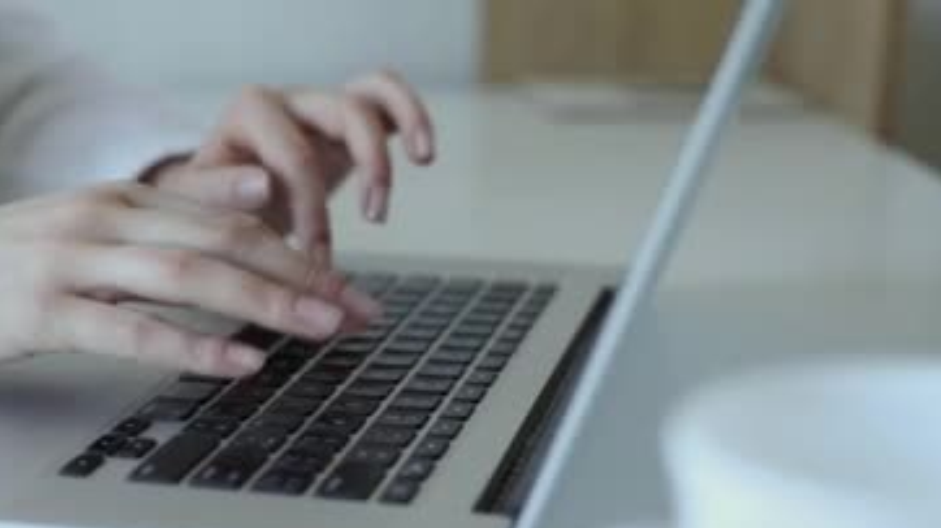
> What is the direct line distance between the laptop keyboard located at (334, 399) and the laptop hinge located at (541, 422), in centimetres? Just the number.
6.9
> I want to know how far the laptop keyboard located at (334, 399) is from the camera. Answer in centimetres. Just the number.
93.0
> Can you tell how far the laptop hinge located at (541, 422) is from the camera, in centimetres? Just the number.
91.2
